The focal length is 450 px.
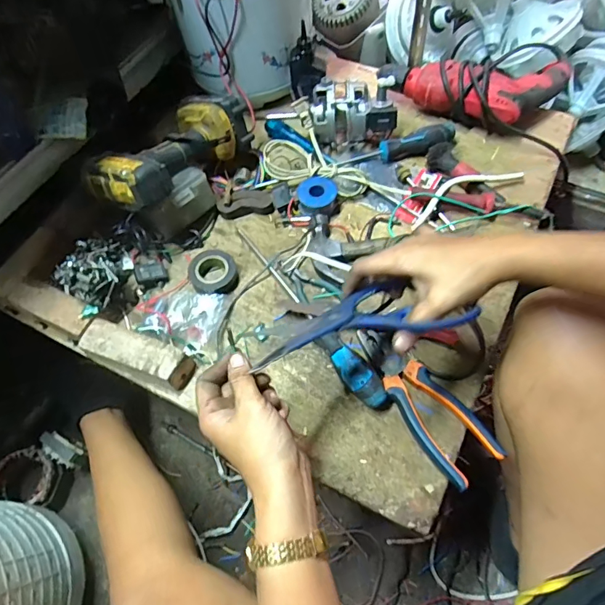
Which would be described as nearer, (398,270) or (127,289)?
(398,270)

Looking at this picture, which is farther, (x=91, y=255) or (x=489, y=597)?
(x=489, y=597)

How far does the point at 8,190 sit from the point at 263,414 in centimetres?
48.2

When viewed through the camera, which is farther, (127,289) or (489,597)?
(489,597)

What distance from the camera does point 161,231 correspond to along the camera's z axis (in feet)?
1.98

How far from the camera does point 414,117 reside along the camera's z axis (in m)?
0.71

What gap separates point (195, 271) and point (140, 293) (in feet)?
0.26

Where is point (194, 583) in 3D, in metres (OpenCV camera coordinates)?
(-0.112, 0.292, 0.467)

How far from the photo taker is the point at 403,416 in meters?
0.47

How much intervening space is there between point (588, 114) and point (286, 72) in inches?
20.43

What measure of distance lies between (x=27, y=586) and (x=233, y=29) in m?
0.76

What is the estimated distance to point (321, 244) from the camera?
0.57 meters

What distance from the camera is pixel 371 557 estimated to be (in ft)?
2.27

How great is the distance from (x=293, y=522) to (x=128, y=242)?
1.432 ft

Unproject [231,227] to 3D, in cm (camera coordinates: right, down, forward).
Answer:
(-9.9, -10.5, 62.6)

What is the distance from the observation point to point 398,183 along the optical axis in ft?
2.09

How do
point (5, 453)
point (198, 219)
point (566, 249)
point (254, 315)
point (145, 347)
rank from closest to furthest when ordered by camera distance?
point (566, 249) < point (145, 347) < point (254, 315) < point (198, 219) < point (5, 453)

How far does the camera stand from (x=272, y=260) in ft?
1.91

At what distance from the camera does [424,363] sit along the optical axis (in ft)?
1.66

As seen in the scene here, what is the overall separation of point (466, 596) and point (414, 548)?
0.09 meters

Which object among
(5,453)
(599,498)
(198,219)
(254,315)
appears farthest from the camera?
(5,453)

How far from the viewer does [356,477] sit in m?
0.46

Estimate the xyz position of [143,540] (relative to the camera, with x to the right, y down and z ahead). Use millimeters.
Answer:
(-180, 268, 507)
